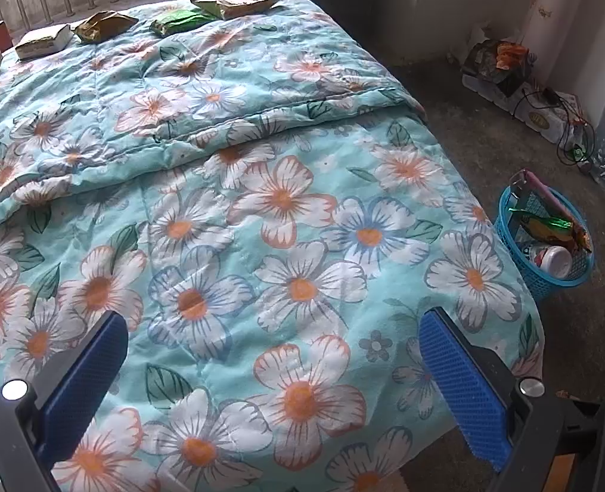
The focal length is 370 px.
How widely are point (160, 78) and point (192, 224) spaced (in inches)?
7.70

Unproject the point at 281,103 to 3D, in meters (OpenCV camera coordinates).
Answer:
(-0.017, -0.123, 0.301)

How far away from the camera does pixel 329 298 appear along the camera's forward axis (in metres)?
0.216

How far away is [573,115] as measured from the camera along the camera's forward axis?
106.6cm

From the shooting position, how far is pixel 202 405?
0.589ft

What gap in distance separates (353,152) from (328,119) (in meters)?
0.043

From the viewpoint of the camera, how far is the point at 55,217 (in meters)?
0.236

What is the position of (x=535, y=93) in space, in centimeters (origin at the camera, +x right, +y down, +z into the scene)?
(91.6, -55.7, 111.3)

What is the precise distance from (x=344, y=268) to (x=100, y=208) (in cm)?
18.3

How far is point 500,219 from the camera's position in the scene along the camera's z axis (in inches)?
24.89

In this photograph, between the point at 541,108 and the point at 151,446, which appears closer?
the point at 151,446

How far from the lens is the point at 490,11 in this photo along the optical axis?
125.5 centimetres

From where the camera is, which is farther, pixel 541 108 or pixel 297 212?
pixel 541 108

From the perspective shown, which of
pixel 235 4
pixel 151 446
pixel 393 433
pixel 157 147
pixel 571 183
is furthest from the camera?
pixel 571 183

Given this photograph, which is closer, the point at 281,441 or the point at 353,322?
the point at 281,441

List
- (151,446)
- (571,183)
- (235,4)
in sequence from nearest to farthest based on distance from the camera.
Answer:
(151,446)
(235,4)
(571,183)

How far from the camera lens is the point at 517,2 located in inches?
46.62

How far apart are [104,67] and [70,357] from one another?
0.386 m

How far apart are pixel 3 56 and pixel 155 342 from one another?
1.759 ft

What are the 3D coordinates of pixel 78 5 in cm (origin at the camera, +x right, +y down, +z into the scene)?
(-138.4, -147.6, 159.1)

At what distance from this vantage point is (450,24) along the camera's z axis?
1.239 m

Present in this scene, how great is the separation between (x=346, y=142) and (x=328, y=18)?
0.263 metres

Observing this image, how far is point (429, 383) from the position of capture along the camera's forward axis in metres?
0.196
